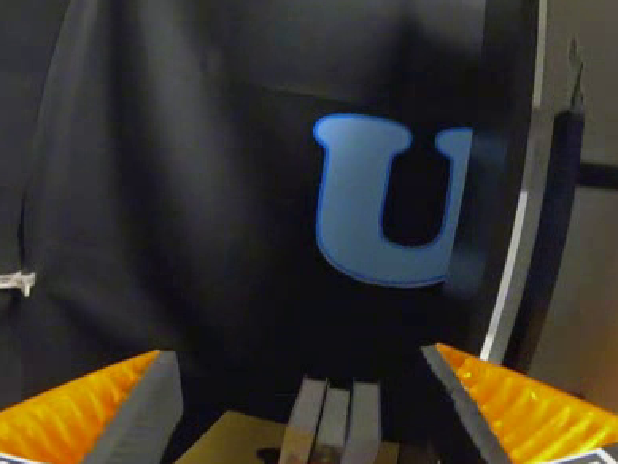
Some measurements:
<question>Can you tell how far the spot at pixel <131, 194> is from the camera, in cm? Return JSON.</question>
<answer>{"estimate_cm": 86.9}</answer>
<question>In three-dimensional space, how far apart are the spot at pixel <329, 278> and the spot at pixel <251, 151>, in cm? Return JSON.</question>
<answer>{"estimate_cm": 28.1}</answer>
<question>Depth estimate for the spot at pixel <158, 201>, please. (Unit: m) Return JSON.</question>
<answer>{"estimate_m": 0.871}</answer>
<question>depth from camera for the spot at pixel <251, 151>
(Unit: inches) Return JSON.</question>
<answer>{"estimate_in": 33.3}</answer>
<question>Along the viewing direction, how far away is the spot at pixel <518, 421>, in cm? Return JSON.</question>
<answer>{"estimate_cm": 10.9}</answer>
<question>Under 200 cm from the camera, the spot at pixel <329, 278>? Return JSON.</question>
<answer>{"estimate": true}</answer>
